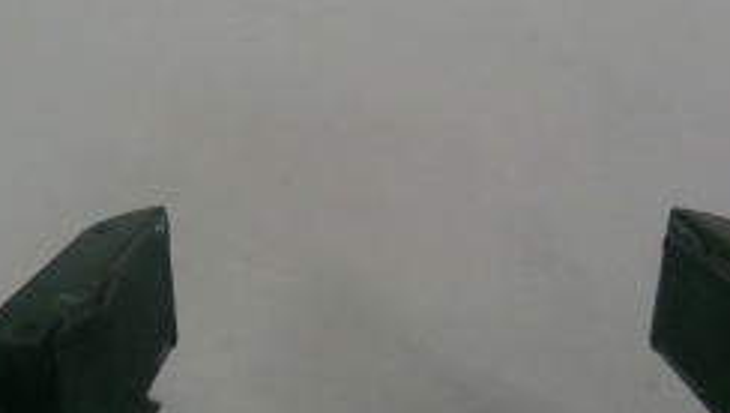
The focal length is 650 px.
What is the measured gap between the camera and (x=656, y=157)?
0.173 metres

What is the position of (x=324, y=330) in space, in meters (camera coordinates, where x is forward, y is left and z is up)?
(0.134, 0.008, -0.026)

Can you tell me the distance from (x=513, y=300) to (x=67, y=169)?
106 millimetres

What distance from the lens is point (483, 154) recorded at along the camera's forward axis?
166mm

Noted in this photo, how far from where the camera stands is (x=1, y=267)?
0.134 meters

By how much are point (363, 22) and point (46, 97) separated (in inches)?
3.47

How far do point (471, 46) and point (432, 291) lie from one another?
0.082 metres

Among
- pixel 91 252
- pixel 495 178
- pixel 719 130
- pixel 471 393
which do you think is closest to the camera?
pixel 91 252

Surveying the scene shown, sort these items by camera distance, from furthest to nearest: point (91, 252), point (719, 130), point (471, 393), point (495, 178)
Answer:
point (719, 130) → point (495, 178) → point (471, 393) → point (91, 252)

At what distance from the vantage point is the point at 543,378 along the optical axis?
134 millimetres

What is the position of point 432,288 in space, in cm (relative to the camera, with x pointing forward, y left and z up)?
(14.2, -1.5, -1.8)

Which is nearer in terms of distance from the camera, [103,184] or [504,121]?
[103,184]

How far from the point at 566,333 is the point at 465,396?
2.8 centimetres

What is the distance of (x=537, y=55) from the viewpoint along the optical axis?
0.624ft

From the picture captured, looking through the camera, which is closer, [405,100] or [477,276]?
[477,276]

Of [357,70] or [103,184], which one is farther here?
[357,70]

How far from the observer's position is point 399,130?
167 mm

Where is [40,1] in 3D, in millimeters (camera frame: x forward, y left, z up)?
(180, 91, 57)

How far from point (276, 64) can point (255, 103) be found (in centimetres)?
1.5

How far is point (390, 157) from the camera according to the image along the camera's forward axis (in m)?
0.162

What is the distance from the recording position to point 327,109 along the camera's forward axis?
168 mm

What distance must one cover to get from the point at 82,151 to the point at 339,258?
0.219 ft

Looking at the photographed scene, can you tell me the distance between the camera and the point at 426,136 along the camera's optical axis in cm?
16.7
